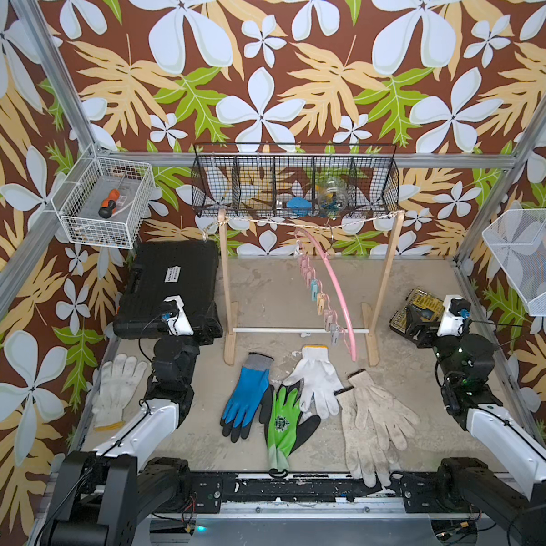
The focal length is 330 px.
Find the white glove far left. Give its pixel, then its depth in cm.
(119, 377), 93.6 cm
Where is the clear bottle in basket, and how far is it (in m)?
(335, 188), 0.935 m
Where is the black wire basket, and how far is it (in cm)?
(276, 181), 99.3 cm
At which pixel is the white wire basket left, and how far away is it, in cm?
(105, 200), 82.5 cm
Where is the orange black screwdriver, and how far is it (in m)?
(109, 207), 0.813 m
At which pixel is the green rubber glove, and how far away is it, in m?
(286, 428), 0.841 m
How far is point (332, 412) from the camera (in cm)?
87.1
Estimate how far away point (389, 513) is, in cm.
74.7
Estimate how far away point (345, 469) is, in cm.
79.1
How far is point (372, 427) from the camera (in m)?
0.841
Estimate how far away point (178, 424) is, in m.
0.632
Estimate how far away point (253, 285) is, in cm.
115.6
